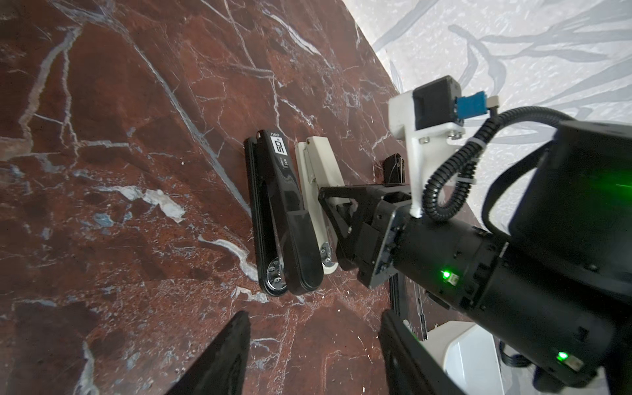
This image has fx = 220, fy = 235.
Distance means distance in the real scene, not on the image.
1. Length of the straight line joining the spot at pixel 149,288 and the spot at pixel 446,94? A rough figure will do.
25 cm
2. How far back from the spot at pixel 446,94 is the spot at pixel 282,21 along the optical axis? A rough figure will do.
16 cm
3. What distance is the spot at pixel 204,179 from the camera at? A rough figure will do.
20 cm
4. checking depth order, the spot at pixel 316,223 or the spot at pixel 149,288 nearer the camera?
the spot at pixel 149,288
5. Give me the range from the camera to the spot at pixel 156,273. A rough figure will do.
17 cm
